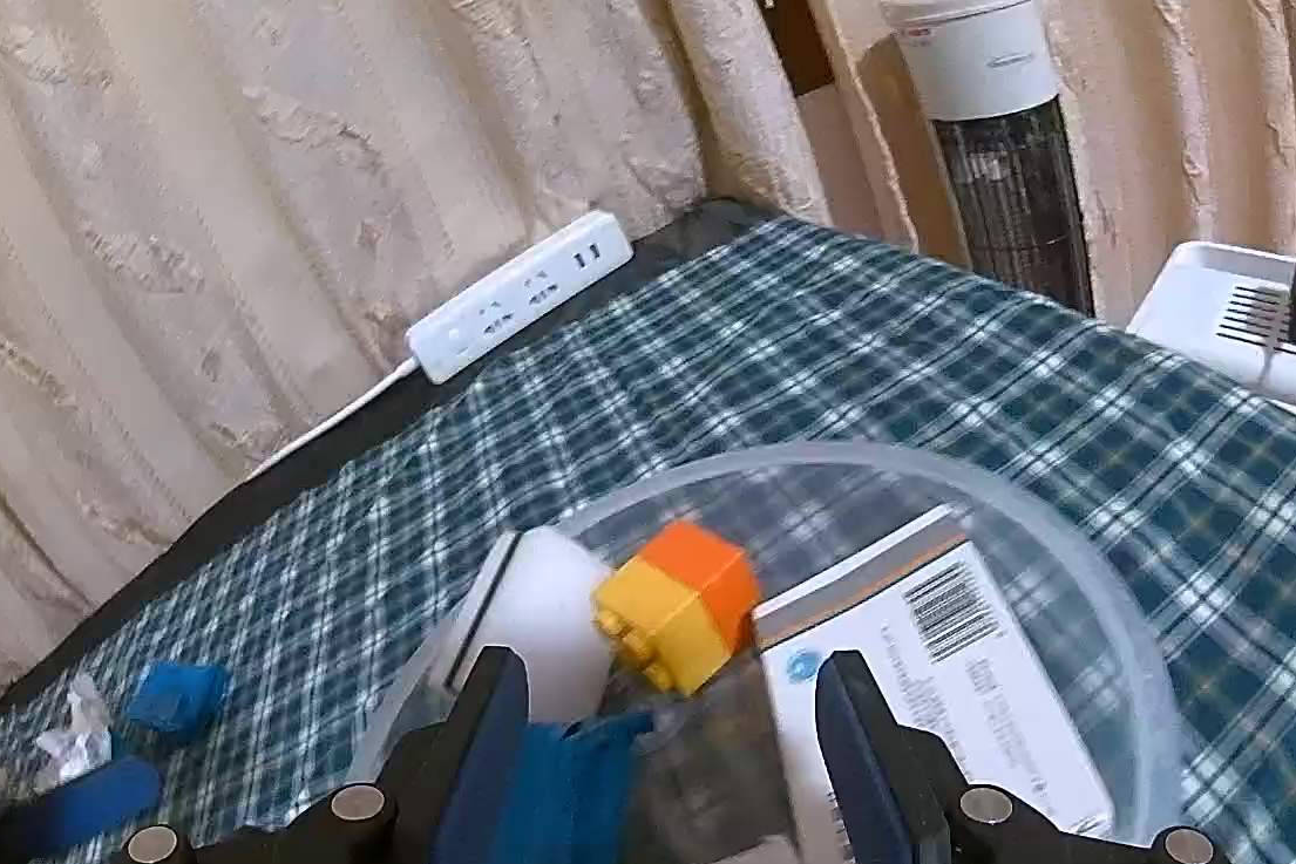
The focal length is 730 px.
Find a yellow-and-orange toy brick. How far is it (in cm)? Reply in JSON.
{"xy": [684, 614], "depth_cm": 20.0}
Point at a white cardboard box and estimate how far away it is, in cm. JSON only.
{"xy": [971, 691], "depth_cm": 14.2}
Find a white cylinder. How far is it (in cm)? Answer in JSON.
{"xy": [555, 632], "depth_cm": 20.8}
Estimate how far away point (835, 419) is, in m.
0.283
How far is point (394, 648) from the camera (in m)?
0.295
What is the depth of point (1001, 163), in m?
0.491
